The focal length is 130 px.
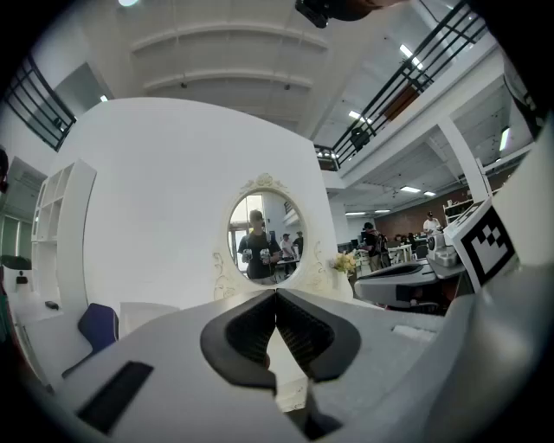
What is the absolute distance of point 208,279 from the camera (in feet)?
2.068

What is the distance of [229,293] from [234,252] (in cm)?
21.8

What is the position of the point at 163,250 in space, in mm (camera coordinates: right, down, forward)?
(-642, 164, 595)

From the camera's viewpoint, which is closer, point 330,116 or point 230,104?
point 230,104

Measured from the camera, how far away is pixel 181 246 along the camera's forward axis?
24.41 inches

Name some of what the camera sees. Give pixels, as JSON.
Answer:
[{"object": "mirror", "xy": [266, 236]}]

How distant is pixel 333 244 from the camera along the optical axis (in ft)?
2.770

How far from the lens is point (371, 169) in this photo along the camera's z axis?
7.341 feet

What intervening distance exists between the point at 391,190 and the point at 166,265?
218.64 inches

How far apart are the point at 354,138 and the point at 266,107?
2.836 metres

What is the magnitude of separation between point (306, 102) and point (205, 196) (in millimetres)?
4659

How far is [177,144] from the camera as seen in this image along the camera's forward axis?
734 millimetres

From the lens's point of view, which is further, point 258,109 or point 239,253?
point 258,109

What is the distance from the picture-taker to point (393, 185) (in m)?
3.459

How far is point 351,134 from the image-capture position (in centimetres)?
297.4

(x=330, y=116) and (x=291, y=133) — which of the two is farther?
(x=330, y=116)

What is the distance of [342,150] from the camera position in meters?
3.318

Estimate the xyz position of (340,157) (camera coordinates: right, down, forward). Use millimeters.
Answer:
(1837, -1841, 3342)
